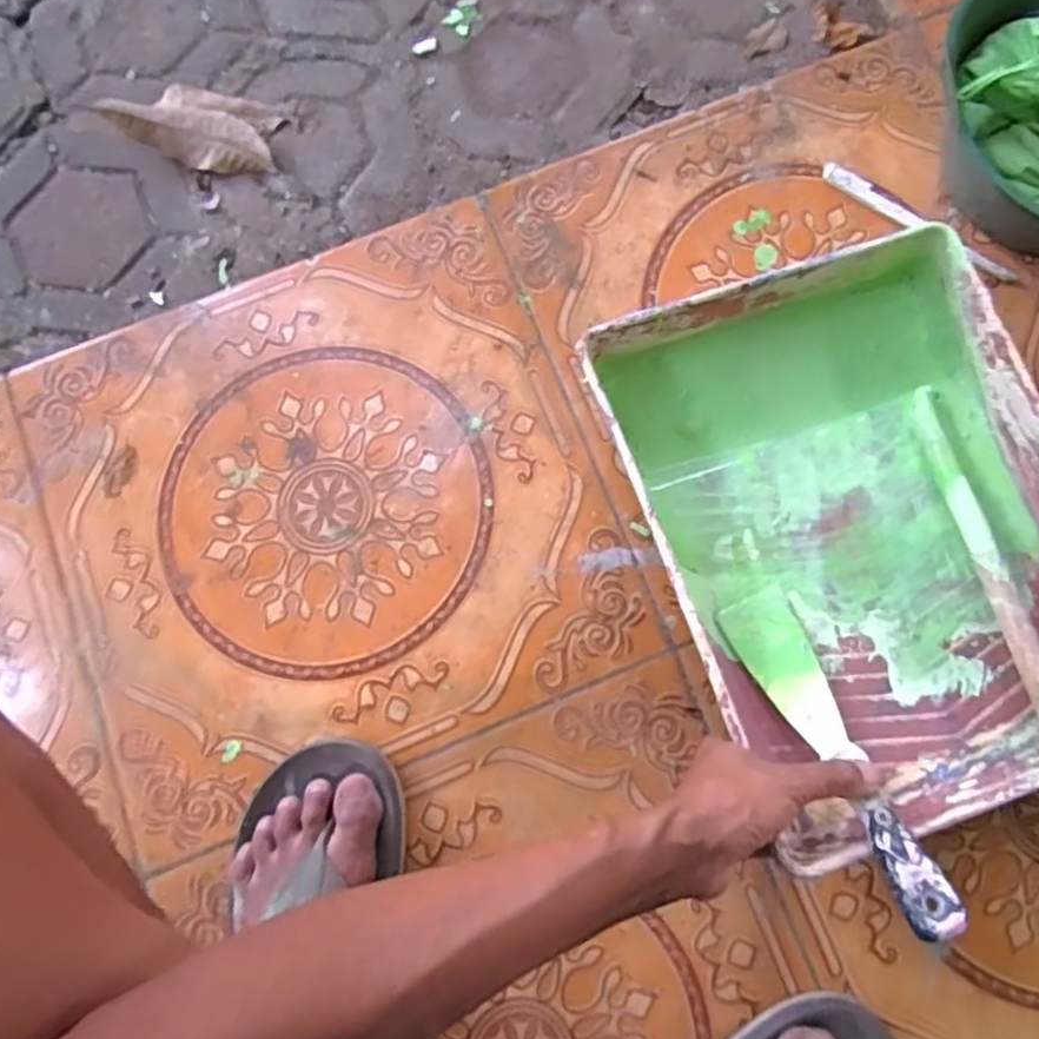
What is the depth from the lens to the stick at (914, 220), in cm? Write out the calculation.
Opposite edges: (823, 166), (1011, 282)
Real span across the line of sight ≈ 18.1 cm
Span in pixels = sqrt((1011 - 823)^2 + (282 - 166)^2) = 221 px
Focal length ≈ 720 px
Distance = focal length * real span / span in pixels = 720 * 18.1 / 221 = 59.0 cm
